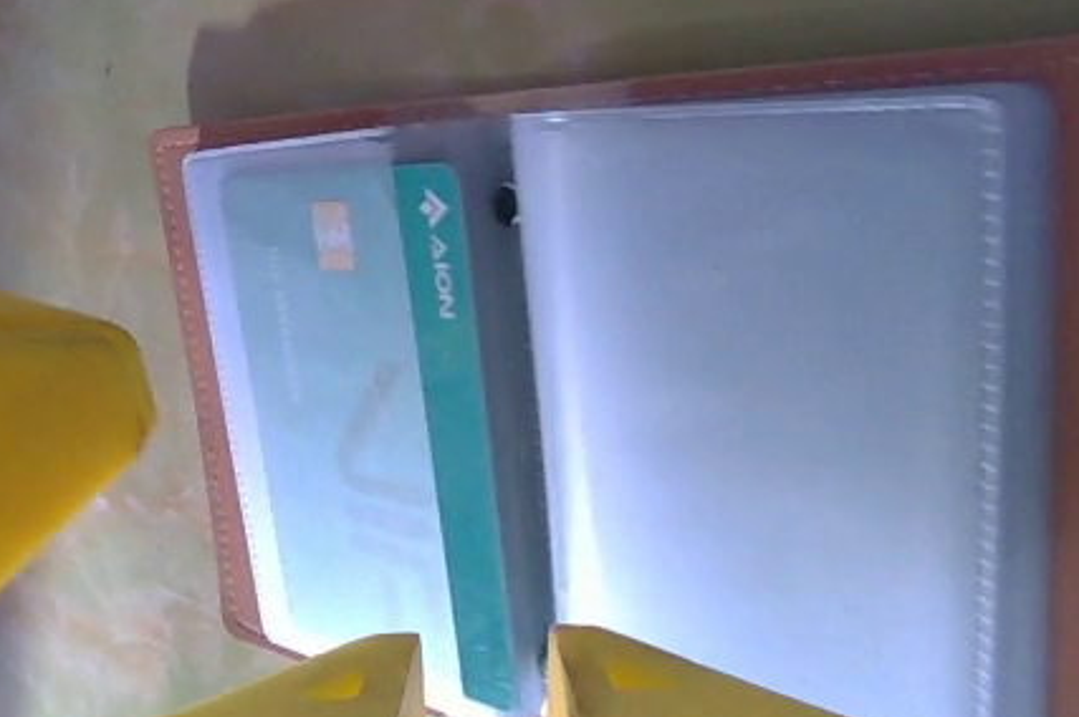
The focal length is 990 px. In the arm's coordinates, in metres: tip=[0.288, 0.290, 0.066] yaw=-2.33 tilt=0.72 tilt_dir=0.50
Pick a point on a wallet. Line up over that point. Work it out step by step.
Wallet: at (1052, 258)
Where the gripper would land: (688, 521)
Offset right in the picture ~ 0.035 m
Offset up in the picture ~ 0.036 m
Picture right, in the arm's axes = (cos(yaw), sin(yaw)) = (cos(-2.33), sin(-2.33)) = (-0.688, -0.725)
Picture up, in the arm's axes = (-sin(yaw), cos(yaw)) = (0.725, -0.688)
Move = offset right * picture right + offset up * picture up = 0.035 * (-0.688, -0.725) + 0.036 * (0.725, -0.688) = (0.002, -0.050) m
New position = tip + move = (0.288, 0.290) + (0.002, -0.050) = (0.290, 0.240) m
Length of the move = sqrt(0.002**2 + (-0.050)**2) = 0.050 m
Lined up before the move (within 0.02 m)? 0.050 >= 0.02, so no
